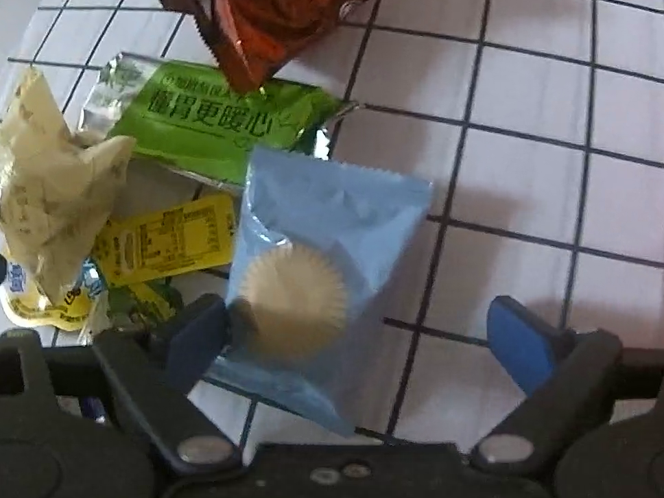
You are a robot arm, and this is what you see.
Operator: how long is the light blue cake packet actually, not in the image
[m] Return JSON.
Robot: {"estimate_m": 0.071}
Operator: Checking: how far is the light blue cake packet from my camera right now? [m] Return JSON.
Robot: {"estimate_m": 0.141}
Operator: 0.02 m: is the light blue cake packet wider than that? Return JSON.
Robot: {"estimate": true}
